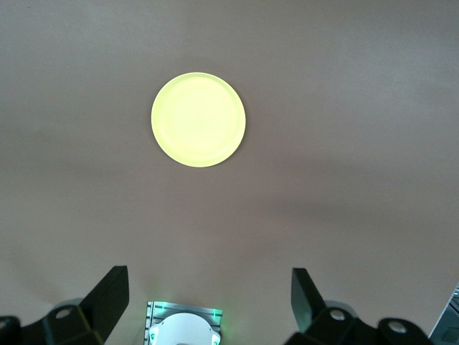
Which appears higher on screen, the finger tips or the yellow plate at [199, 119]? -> The yellow plate at [199, 119] is higher in the frame.
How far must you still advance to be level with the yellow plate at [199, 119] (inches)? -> Along where the gripper points, the separation between its tips and the yellow plate at [199, 119] is 16.3in.
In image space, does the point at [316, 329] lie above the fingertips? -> No.
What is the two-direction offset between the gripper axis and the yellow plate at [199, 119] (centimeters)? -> To line the gripper up with the yellow plate at [199, 119] in its own frame, it should move 5.0cm to the left and 12.1cm up.
